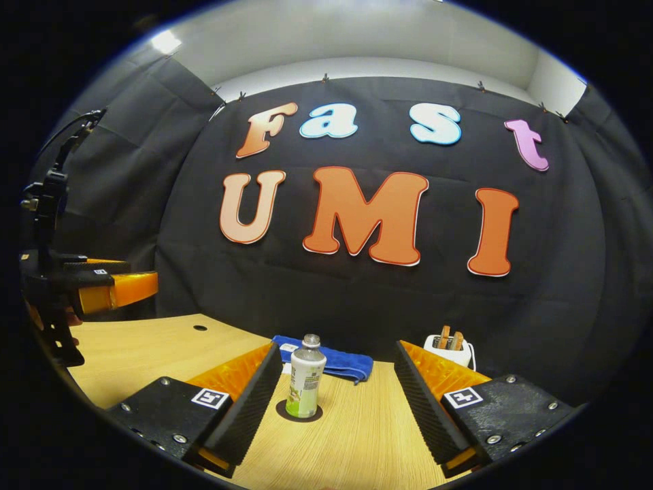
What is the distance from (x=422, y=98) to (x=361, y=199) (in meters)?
0.56

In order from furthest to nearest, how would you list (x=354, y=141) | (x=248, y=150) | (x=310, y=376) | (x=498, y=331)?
1. (x=248, y=150)
2. (x=354, y=141)
3. (x=498, y=331)
4. (x=310, y=376)

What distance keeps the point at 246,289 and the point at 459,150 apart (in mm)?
876

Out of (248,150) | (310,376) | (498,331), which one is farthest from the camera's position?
(248,150)

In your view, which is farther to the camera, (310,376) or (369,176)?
(369,176)

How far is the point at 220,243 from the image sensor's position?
2.465 feet

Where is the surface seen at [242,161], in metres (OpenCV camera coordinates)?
(-0.343, -0.383, 0.781)

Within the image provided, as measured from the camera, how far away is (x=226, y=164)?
80.9 cm

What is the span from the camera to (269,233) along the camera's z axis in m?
0.69

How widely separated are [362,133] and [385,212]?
336mm

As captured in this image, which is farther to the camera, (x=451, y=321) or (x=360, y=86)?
(x=360, y=86)

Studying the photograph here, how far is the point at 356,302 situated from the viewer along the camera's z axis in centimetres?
59.4

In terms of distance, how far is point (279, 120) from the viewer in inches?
30.32

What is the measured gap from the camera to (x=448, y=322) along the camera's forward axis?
1.677 ft

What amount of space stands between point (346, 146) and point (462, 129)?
1.366 feet

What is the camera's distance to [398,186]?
0.58 m

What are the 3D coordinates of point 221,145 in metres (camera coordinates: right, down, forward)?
(-0.498, -0.529, 0.844)

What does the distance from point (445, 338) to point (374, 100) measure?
0.92 meters

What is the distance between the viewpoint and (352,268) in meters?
0.60

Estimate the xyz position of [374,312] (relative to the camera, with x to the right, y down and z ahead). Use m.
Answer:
(0.134, 0.214, 0.578)

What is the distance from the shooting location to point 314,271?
635 millimetres

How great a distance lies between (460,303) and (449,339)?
0.385 ft

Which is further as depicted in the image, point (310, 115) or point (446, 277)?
point (310, 115)
